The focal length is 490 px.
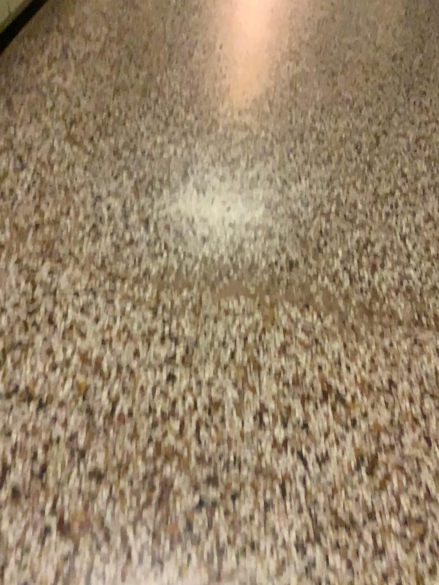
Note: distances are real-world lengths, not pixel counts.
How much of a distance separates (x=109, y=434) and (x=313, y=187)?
4.22 ft

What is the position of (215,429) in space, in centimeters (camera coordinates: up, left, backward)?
(-37, 1, -125)

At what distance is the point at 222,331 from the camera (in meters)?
1.45

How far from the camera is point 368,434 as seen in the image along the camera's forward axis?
4.29 feet

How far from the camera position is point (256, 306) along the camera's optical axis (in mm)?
1540

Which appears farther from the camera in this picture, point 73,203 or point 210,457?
point 73,203

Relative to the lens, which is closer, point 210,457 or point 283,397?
point 210,457

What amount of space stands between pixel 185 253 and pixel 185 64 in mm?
1369

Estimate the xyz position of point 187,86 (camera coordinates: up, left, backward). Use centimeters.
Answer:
(97, 15, -238)

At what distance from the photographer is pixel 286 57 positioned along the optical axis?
9.10 ft

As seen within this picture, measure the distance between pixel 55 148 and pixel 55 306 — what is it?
0.78 m

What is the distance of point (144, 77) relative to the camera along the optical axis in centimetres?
236

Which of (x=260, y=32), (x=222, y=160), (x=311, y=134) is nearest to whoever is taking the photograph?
(x=222, y=160)

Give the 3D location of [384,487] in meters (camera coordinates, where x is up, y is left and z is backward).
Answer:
(-0.50, -0.41, -1.22)

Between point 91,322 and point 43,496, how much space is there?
48cm

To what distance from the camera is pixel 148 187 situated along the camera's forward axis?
6.00 ft

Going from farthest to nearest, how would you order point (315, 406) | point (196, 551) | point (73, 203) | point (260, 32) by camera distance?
1. point (260, 32)
2. point (73, 203)
3. point (315, 406)
4. point (196, 551)

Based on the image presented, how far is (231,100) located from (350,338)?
4.57ft

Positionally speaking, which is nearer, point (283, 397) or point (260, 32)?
point (283, 397)

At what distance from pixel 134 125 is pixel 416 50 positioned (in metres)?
2.09

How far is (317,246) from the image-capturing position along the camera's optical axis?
69.7 inches

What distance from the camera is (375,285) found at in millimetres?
1687

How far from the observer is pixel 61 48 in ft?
7.95
